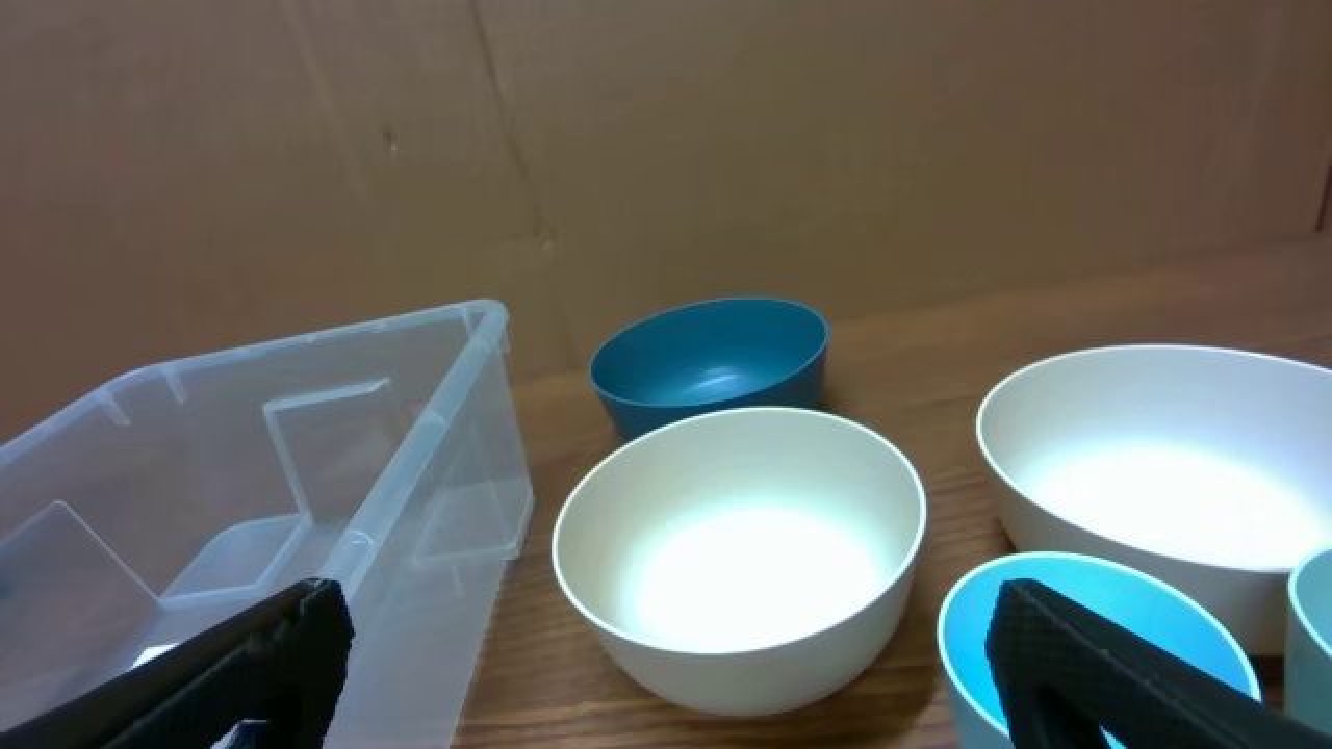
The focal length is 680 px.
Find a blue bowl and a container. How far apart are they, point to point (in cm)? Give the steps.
Blue bowl: at (719, 354), depth: about 55.8 cm
Container: at (271, 465), depth: about 47.3 cm
Offset in the image plane: about 33.2 cm
Depth offset = 55.8 - 47.3 = 8.5 cm
Total distance = sqrt(offset in the image plane^2 + depth offset^2) = sqrt(33.2^2 + 8.5^2) = 34.3 cm
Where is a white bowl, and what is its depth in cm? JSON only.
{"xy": [741, 527], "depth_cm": 38.0}
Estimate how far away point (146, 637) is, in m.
0.408
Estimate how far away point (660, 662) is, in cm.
25.1
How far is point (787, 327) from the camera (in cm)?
52.2
